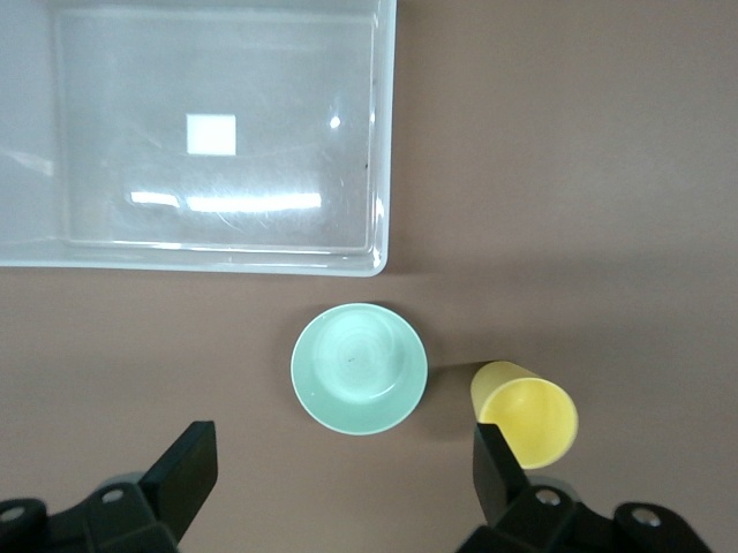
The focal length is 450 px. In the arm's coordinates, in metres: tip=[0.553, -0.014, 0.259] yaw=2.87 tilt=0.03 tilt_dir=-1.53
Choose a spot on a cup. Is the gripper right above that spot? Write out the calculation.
Cup: at (534, 414)
Spot straight below the gripper: (364, 328)
Error right in the image ≈ 0.153 m
Error up in the image ≈ -0.075 m
Image right, in the arm's axes = (cos(yaw), sin(yaw)) = (cos(2.87), sin(2.87)) = (-0.963, 0.268)
Image up, in the arm's axes = (-sin(yaw), cos(yaw)) = (-0.268, -0.963)
Move = error right × image right + error up × image up = 0.153 × (-0.963, 0.268) + (-0.075) × (-0.268, -0.963) = (-0.127, 0.113) m
Target = tip + move = (0.553, -0.014) + (-0.127, 0.113) = (0.426, 0.099) m
Length of the move = √((-0.127)² + 0.113²) = 0.170 m
Lined up (within 0.02 m)? 0.170 ≥ 0.02, so no
